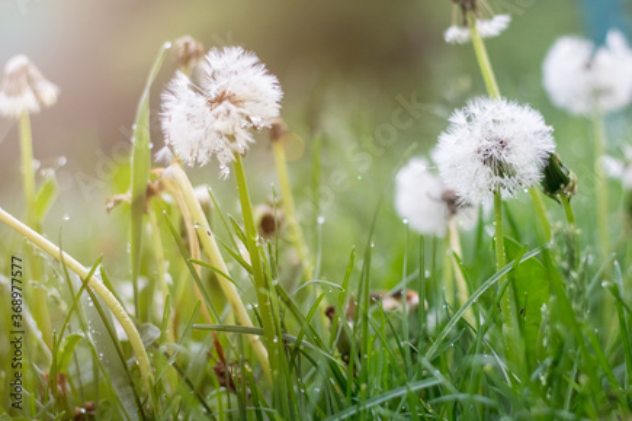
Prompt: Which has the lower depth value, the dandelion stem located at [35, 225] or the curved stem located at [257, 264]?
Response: the curved stem

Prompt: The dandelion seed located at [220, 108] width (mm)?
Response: 42 mm

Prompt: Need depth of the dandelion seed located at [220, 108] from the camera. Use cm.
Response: 41.2 cm

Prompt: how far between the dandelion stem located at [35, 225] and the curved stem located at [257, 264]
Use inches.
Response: 5.0 in

